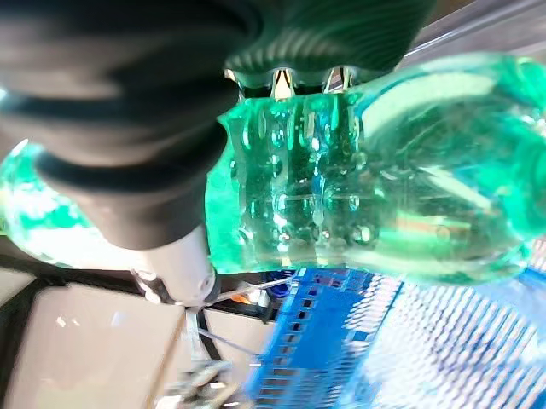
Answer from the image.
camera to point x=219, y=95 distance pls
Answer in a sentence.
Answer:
I'd estimate 0.055 meters.
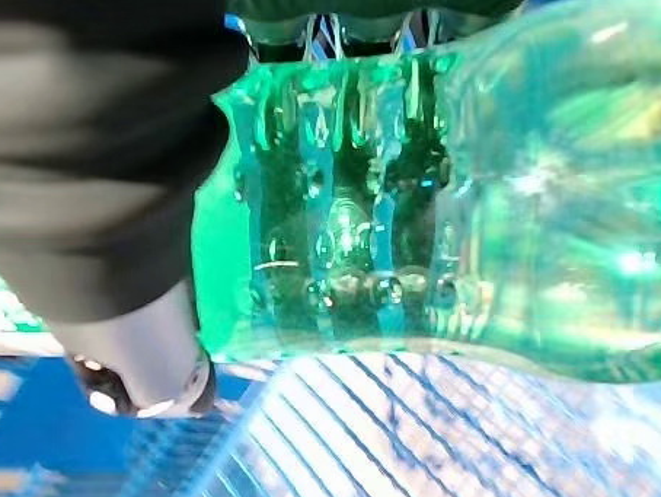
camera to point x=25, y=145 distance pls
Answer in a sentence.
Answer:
I'd estimate 0.047 meters.
